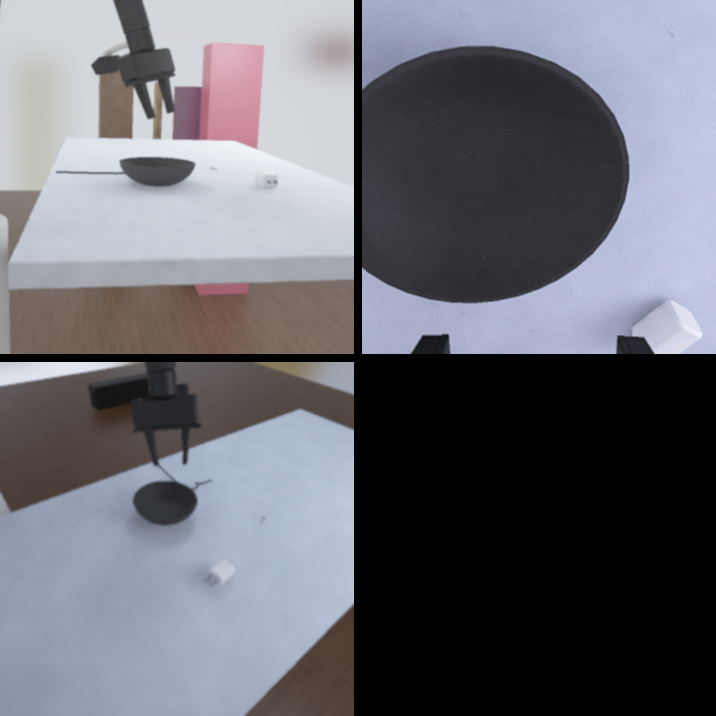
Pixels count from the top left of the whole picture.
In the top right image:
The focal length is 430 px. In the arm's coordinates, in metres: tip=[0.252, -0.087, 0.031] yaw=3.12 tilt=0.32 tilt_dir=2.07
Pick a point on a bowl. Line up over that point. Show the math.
Bowl: pixel (473, 174)
Where the gripper would land: (496, 154)
Offset right in the picture: about -0.014 m
Offset up in the picture: about -0.012 m
Picture right, in the arm's axes = (cos(yaw), sin(yaw)) = (cos(3.12), sin(3.12)) = (-1.000, 0.022)
Picture up, in the arm's axes = (-sin(yaw), cos(yaw)) = (-0.022, -1.000)
Move = offset right * picture right + offset up * picture up = -0.014 * (-1.000, 0.022) + (-0.012) * (-0.022, -1.000) = (0.014, 0.012) m
Target = tip + move = (0.252, -0.087) + (0.014, 0.012) = (0.266, -0.075) m
Distance to move = sqrt(0.014^2 + 0.012^2) = 0.018 m
Lined up before moving (within 0.02 m)? 0.018 < 0.02, so yes
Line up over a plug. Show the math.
Plug: pixel (668, 329)
Where the gripper would land: (496, 154)
Offset right in the picture: about 0.116 m
Offset up in the picture: about -0.147 m
Picture right, in the arm's axes = (cos(yaw), sin(yaw)) = (cos(3.12), sin(3.12)) = (-1.000, 0.022)
Picture up, in the arm's axes = (-sin(yaw), cos(yaw)) = (-0.022, -1.000)
Move = offset right * picture right + offset up * picture up = 0.116 * (-1.000, 0.022) + (-0.147) * (-0.022, -1.000) = (-0.113, 0.150) m
Target = tip + move = (0.252, -0.087) + (-0.113, 0.150) = (0.139, 0.063) m
Distance to move = sqrt((-0.113)^2 + 0.150^2) = 0.188 m
Lined up before moving (within 0.02 m)? 0.188 >= 0.02, so no
